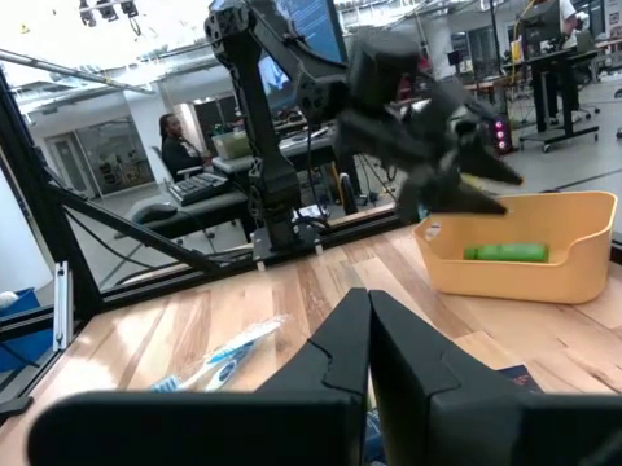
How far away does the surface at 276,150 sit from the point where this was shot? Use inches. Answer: 28.3 inches.
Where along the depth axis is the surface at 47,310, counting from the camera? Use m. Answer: 0.791 metres.
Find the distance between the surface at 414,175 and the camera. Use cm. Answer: 41.1 centimetres.
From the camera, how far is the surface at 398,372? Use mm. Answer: 74 millimetres.
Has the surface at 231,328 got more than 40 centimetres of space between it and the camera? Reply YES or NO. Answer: YES.
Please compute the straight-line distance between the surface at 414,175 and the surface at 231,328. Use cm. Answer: 32.6 centimetres.
